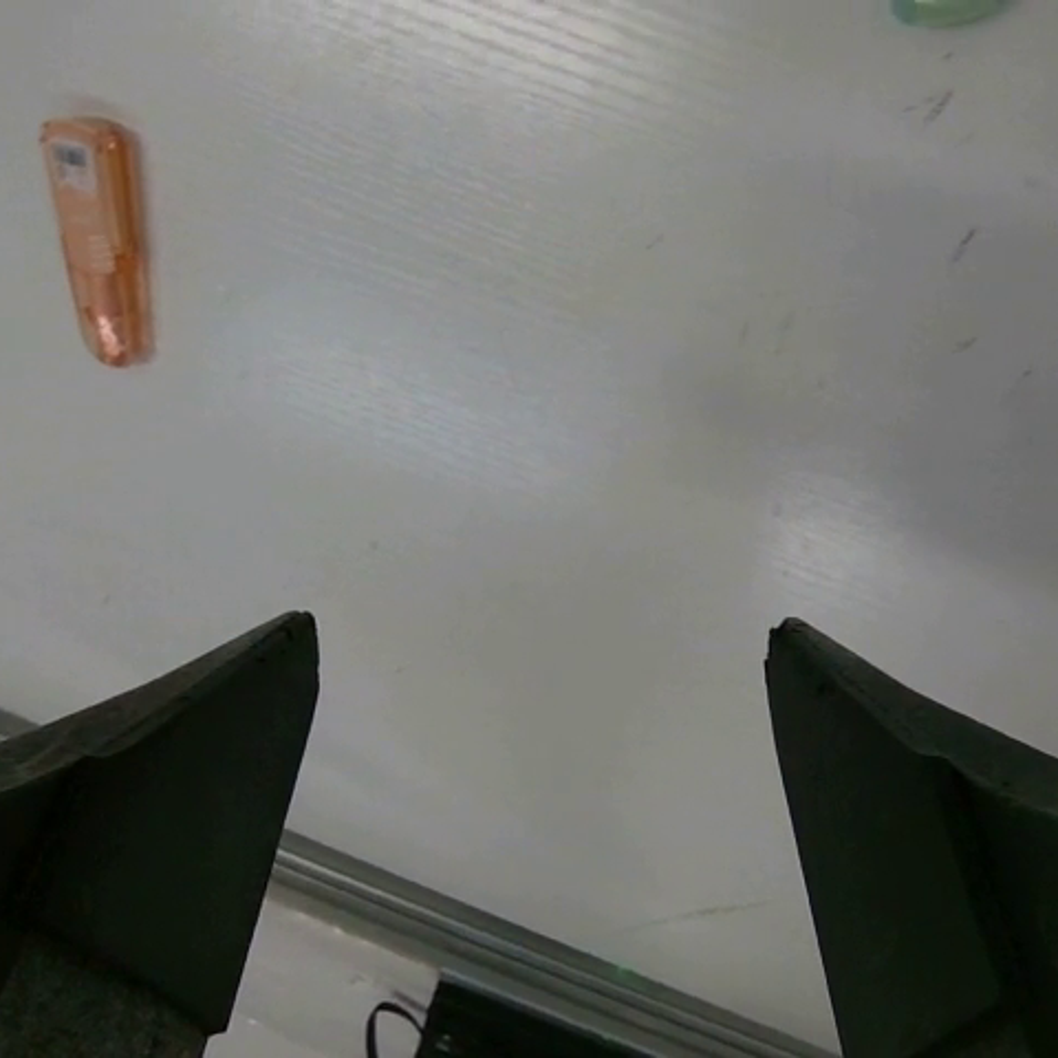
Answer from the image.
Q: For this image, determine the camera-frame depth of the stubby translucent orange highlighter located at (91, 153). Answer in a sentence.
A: Seen from the camera, the stubby translucent orange highlighter located at (91, 153) lies at a depth of 27.8 centimeters.
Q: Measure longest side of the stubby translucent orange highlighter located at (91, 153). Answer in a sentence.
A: From one end to the other, the stubby translucent orange highlighter located at (91, 153) is roughly 8.3 centimeters.
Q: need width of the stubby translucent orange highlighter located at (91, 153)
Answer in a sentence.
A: From the image, the width of the stubby translucent orange highlighter located at (91, 153) is estimated at 2.8 centimeters.
